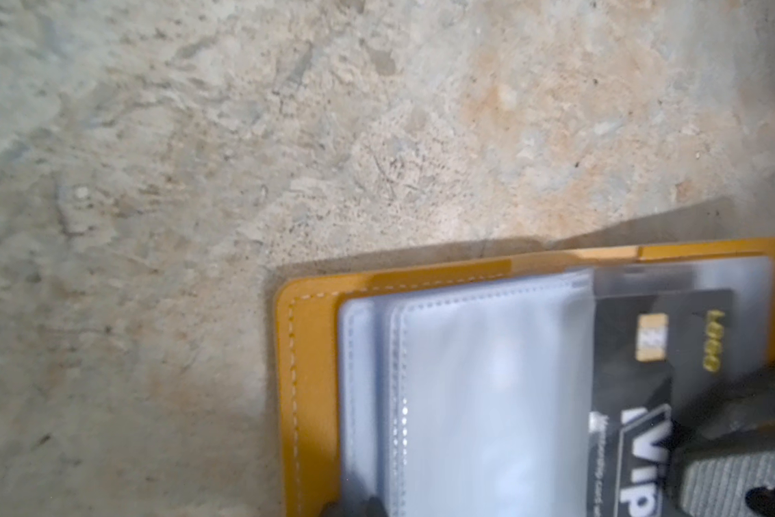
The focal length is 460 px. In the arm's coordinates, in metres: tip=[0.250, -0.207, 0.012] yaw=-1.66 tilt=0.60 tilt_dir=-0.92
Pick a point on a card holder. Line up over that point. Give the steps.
Card holder: pixel (314, 379)
Going straight down, the gripper lands at: (351, 510)
Error right in the image ≈ -0.010 m
Error up in the image ≈ 0.028 m
Image right, in the arm's axes = (cos(yaw), sin(yaw)) = (cos(-1.66), sin(-1.66)) = (-0.089, -0.996)
Image up, in the arm's axes = (-sin(yaw), cos(yaw)) = (0.996, -0.089)
Move = error right × image right + error up × image up = -0.010 × (-0.089, -0.996) + 0.028 × (0.996, -0.089) = (0.029, 0.007) m
Target = tip + move = (0.250, -0.207) + (0.029, 0.007) = (0.279, -0.200) m
Distance to move = √(0.029² + 0.007²) = 0.030 m
Already lined up (within 0.02 m)? 0.030 ≥ 0.02, so no
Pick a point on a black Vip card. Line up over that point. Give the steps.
Black Vip card: pixel (634, 365)
Going straight down, the gripper lands at: (351, 510)
Error right in the image ≈ 0.074 m
Error up in the image ≈ 0.022 m
Image right, in the arm's axes = (cos(yaw), sin(yaw)) = (cos(-1.66), sin(-1.66)) = (-0.089, -0.996)
Image up, in the arm's axes = (-sin(yaw), cos(yaw)) = (0.996, -0.089)
Move = error right × image right + error up × image up = 0.074 × (-0.089, -0.996) + 0.022 × (0.996, -0.089) = (0.015, -0.076) m
Target = tip + move = (0.250, -0.207) + (0.015, -0.076) = (0.265, -0.283) m
Distance to move = √(0.015² + (-0.076)²) = 0.077 m
Already lined up (within 0.02 m)? 0.077 ≥ 0.02, so no
